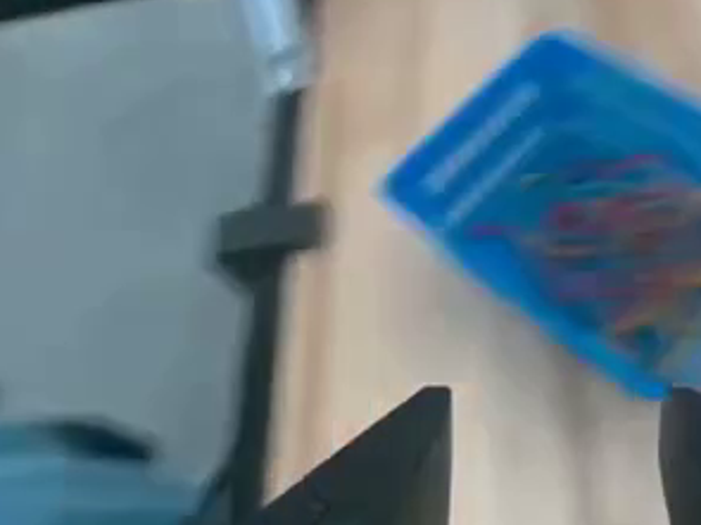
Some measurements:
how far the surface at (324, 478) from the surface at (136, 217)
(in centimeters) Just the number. 158.2
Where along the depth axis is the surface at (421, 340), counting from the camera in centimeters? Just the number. 35.6
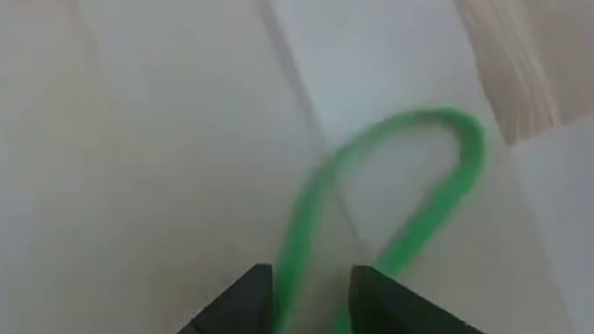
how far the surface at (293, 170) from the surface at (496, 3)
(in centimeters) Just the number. 6.9
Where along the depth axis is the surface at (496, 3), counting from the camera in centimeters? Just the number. 13.0
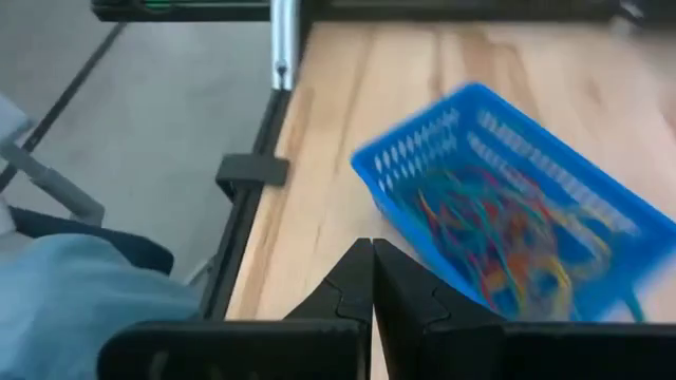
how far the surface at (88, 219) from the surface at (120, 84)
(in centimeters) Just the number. 115.7
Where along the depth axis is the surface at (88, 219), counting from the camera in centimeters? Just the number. 74.9
